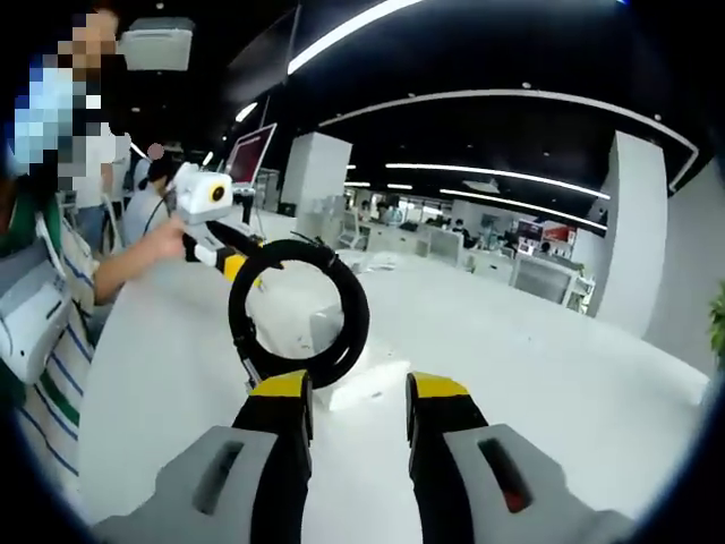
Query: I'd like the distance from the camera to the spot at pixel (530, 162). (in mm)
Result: About 3077 millimetres.
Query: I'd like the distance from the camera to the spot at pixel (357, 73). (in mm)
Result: About 2426 millimetres.
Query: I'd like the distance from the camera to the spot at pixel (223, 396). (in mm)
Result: About 159 millimetres.
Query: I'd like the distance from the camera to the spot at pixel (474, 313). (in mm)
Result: About 482 millimetres.
